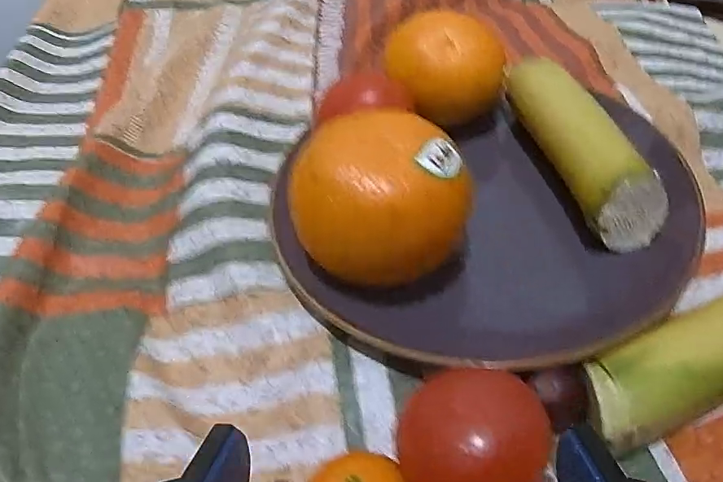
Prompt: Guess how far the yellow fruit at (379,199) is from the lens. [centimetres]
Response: 15.6 cm.

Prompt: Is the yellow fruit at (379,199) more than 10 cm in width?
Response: No.

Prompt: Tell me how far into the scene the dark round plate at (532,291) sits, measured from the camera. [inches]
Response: 7.4 in.

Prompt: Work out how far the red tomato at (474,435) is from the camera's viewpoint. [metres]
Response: 0.124 m.

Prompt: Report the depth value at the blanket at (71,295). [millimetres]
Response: 197 mm.

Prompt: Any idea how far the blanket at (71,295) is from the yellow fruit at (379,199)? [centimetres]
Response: 15.6 cm.

